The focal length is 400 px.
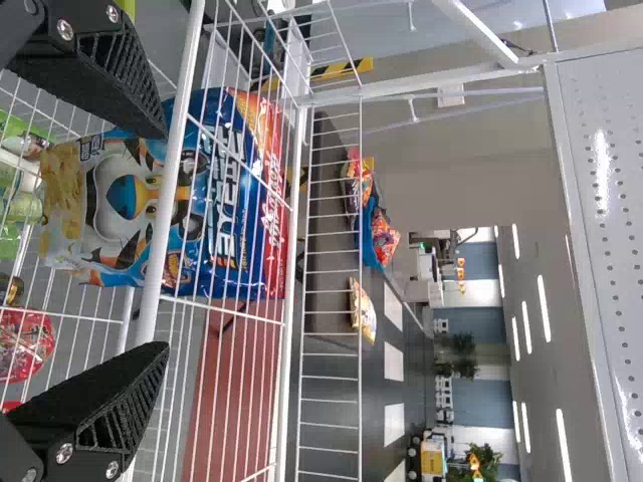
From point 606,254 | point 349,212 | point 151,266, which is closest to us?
point 151,266

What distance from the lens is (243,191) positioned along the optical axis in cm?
50.0

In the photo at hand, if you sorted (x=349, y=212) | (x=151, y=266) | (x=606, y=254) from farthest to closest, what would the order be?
(x=349, y=212) → (x=606, y=254) → (x=151, y=266)

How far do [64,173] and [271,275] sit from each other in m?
0.286

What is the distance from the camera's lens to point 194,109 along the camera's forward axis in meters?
0.497

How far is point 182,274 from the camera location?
46.5cm

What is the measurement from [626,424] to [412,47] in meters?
1.930

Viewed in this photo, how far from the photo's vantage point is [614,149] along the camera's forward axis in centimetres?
44.9

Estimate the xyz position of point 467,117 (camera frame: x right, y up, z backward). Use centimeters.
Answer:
(62.2, 53.2, -173.3)

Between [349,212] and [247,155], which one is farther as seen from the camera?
[349,212]

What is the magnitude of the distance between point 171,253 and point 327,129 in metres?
1.001

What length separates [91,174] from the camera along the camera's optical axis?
1.573 ft

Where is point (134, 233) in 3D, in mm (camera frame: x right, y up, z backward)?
(-228, 6, -470)

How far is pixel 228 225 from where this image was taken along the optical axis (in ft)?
1.606

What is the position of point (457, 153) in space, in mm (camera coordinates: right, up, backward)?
(577, 377, -1734)

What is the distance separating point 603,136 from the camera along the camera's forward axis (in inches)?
18.01

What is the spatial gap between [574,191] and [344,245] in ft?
3.389

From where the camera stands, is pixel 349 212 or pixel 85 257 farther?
pixel 349 212

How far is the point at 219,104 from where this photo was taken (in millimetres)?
495

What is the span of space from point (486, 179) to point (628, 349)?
1544 mm

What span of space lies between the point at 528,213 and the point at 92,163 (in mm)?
1991

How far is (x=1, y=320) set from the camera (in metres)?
0.503

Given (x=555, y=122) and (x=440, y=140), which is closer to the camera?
(x=555, y=122)
